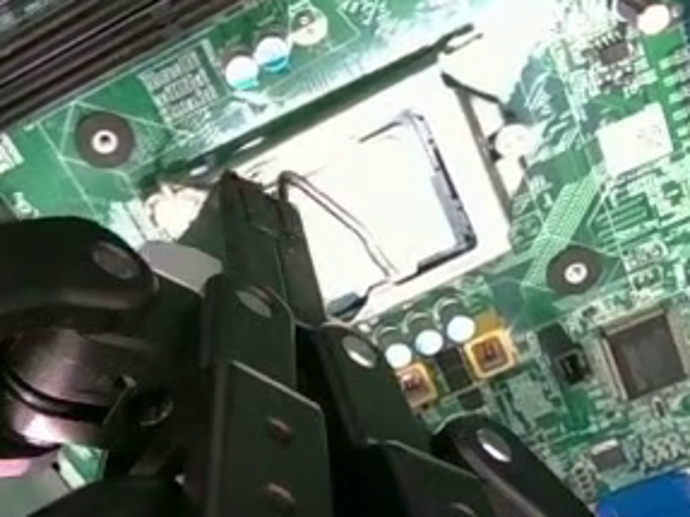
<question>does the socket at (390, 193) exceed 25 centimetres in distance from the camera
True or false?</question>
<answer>false</answer>
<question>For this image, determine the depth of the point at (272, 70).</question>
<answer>~18.3 centimetres</answer>
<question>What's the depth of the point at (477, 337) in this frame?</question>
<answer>~21.7 centimetres</answer>
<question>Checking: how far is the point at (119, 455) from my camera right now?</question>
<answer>~10.7 centimetres</answer>
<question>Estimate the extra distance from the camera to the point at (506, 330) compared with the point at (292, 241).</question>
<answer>~6.7 centimetres</answer>
